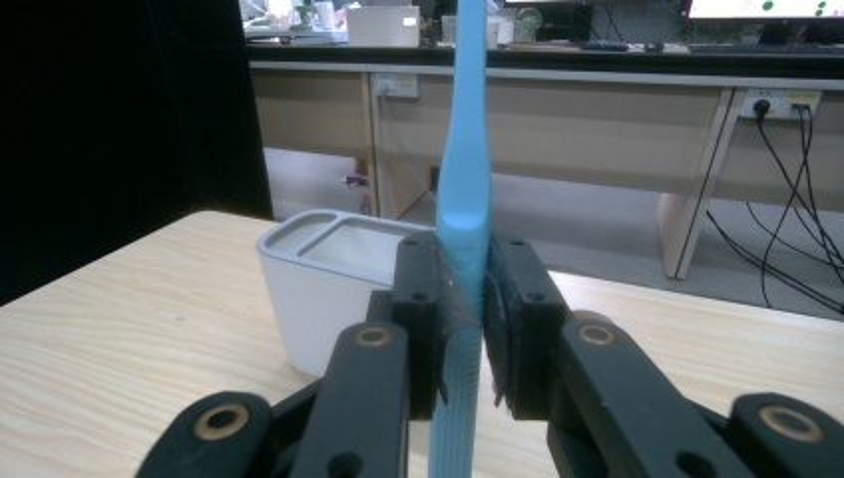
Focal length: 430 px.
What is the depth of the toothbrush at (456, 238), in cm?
9.5
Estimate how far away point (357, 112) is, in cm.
169.3
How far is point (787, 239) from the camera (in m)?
1.769
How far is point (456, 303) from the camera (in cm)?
8.5
